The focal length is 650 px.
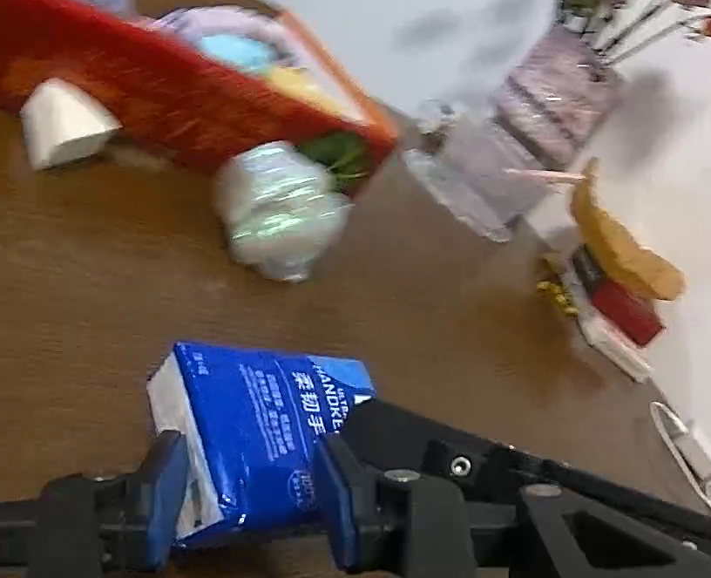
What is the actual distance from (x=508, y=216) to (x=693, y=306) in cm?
27.0

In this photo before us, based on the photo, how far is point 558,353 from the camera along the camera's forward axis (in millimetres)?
552

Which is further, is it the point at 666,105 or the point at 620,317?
the point at 666,105

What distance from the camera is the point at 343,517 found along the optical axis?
4.10 inches

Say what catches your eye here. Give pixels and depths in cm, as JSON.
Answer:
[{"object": "blue tissue pack", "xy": [259, 439], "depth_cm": 15.6}]

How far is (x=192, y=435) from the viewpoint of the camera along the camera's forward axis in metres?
0.147

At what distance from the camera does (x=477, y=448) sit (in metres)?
0.145

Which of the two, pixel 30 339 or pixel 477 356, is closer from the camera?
pixel 30 339

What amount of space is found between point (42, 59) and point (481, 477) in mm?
264

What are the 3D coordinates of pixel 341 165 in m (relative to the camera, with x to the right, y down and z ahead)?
(-0.008, -0.077, 0.402)

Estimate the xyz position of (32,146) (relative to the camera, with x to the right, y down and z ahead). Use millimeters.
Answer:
(-150, -68, 273)

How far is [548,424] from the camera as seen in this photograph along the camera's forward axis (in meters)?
0.430

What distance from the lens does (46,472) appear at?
0.554ft

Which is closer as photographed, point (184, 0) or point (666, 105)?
point (184, 0)

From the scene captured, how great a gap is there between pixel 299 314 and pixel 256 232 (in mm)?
48

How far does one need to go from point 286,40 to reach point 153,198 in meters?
0.242

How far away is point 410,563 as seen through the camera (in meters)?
0.077

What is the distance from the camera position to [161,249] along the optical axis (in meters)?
0.288
